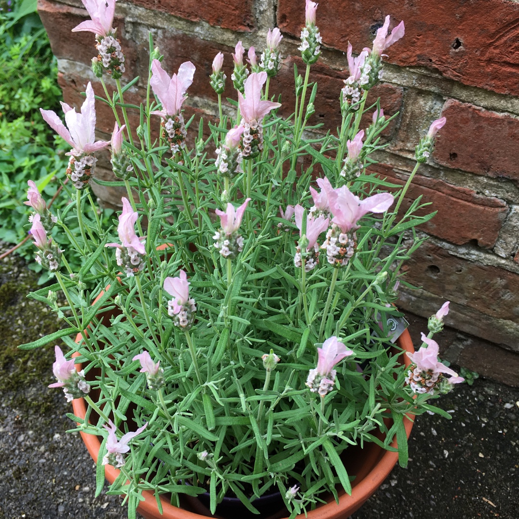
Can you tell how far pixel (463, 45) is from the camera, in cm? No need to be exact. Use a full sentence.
Judging by eye, pixel (463, 45) is 64 centimeters from the camera.
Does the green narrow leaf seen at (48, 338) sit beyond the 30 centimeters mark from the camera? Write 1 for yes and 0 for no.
1
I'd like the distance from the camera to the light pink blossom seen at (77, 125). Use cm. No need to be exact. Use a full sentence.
The photo places the light pink blossom seen at (77, 125) at a depth of 50 centimeters.
